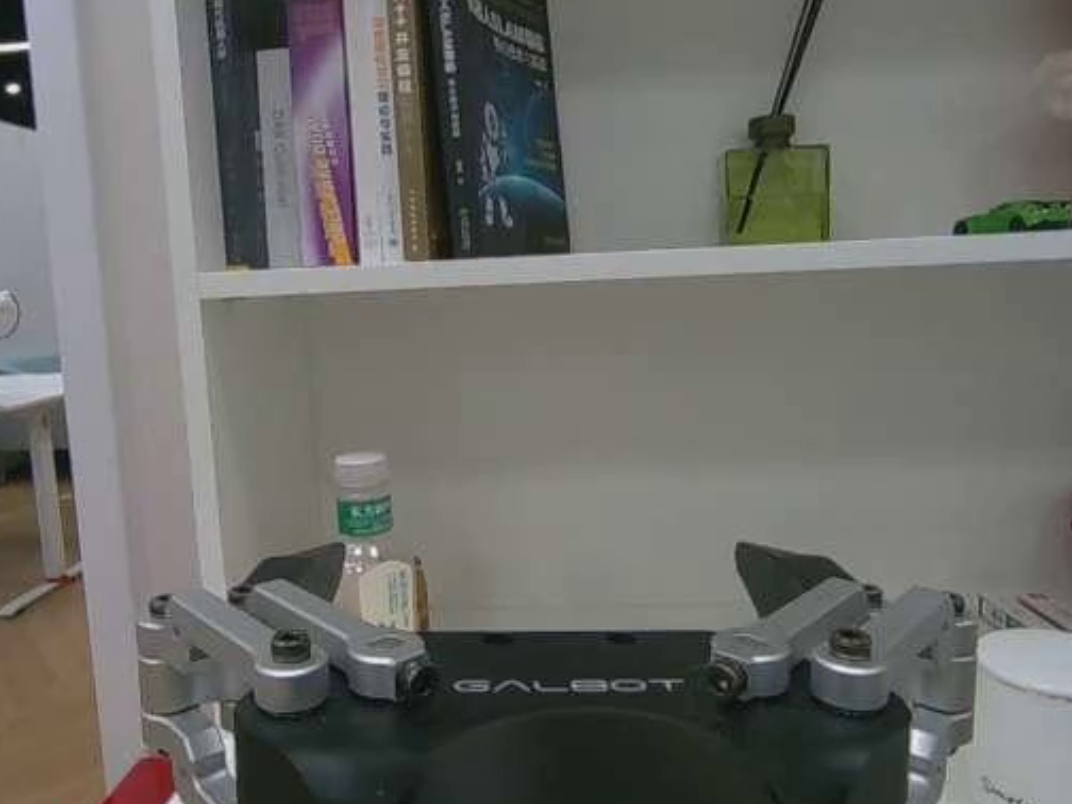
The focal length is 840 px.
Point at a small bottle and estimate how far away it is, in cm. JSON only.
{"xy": [790, 194], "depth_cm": 74.5}
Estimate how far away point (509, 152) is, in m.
0.68
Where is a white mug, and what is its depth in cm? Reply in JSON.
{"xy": [1060, 728], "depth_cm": 45.5}
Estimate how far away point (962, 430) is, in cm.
79.2
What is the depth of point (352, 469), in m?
0.54
